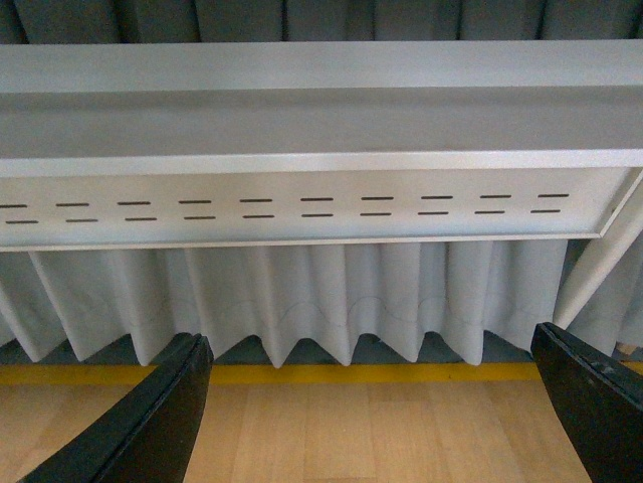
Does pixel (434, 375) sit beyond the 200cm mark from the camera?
No.
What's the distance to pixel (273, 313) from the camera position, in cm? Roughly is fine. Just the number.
76
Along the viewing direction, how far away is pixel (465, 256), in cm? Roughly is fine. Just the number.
73
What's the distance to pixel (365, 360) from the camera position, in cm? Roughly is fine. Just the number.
80
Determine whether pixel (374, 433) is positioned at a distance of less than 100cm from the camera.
Yes.
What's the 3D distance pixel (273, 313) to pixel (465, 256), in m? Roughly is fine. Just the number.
0.37
